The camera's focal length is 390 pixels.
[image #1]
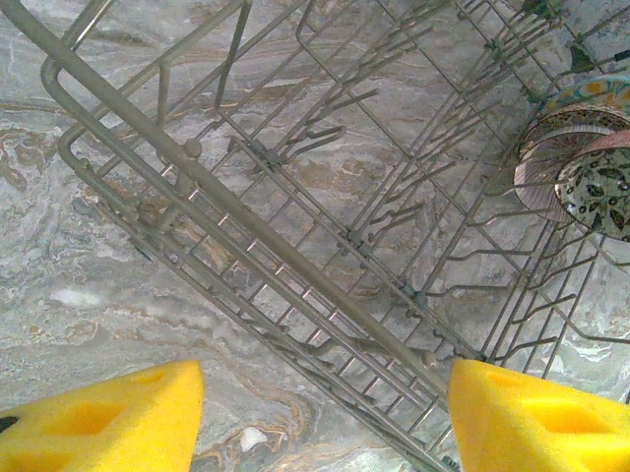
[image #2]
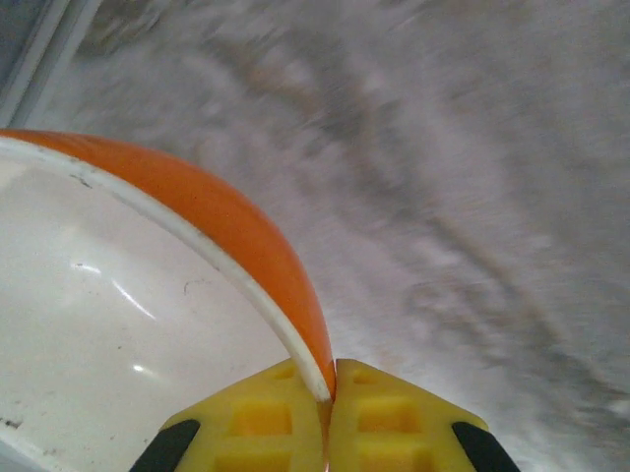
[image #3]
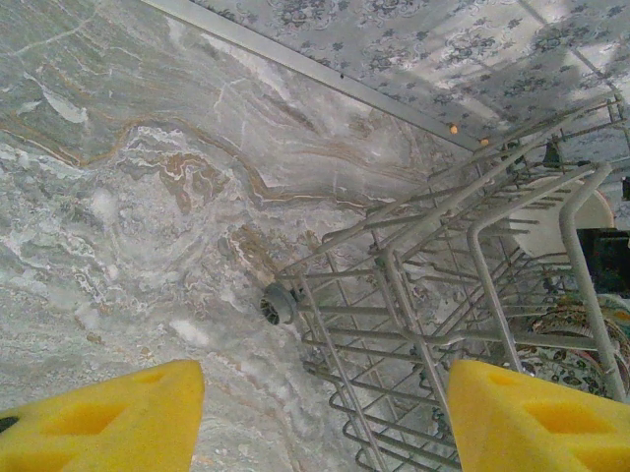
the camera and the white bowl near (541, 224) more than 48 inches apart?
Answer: No.
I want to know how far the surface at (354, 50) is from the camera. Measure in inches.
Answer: 16.2 inches.
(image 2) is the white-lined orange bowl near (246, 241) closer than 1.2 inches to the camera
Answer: No.
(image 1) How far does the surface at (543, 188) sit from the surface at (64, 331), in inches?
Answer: 18.8 inches.
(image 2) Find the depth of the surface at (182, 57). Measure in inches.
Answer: 10.3 inches.
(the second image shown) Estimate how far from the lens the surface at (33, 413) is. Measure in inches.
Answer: 4.8 inches.
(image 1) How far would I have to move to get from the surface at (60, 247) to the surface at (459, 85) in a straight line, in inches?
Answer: 17.9 inches.
